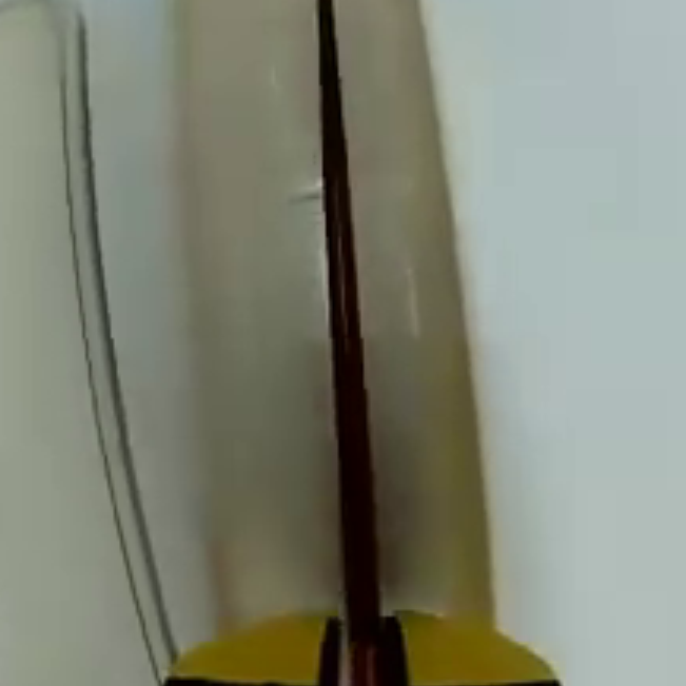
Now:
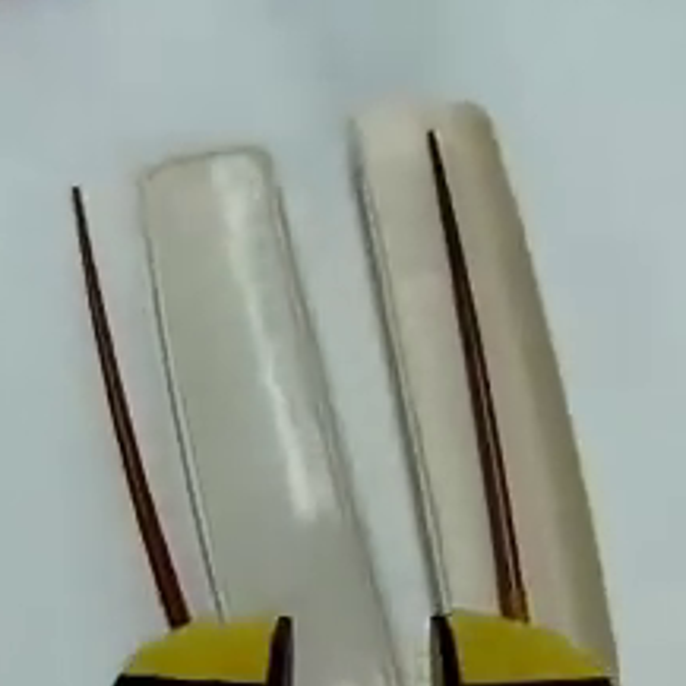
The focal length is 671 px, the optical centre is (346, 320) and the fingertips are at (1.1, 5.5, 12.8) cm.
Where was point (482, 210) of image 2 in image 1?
[376, 51]
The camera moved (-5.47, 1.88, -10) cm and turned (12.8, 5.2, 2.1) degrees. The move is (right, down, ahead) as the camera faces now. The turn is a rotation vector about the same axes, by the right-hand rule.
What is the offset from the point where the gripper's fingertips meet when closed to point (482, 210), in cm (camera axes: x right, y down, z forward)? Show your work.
Same point in image 1: (376, 51)
Lens distortion: large, but it mostly cancels out here
With the camera's turn undone = (376, 51) rotated by (-12.8, -5.2, -2.1) degrees = (308, 213)
Disparity in x = 308 - 482 = -174 px
Pixels from centre = 308 - 346 = -38 px
Depth = (focal length * move right - pixels from centre * move ahead) / disparity = (671 * (-5.47) - (-38) * (-10)) / (-174) = (-3670.37 - 380) / (-174) = -4050.37 / (-174) = 23.3 cm
Right of the camera = (x - centre x) * depth / focal length = (482 - 346) * 23.3 / 671 = 4.7 cm
Down from the camera = (y - centre y) * depth / focal length = (210 - 320) * 23.3 / 671 = -3.8 cm
Offset = (right, down, depth) - fingertips = (4.7, -3.8, 23.3) - (1.1, 5.5, 12.8) = (3.6, -9.3, 10.5) cm
Between the fingers? no
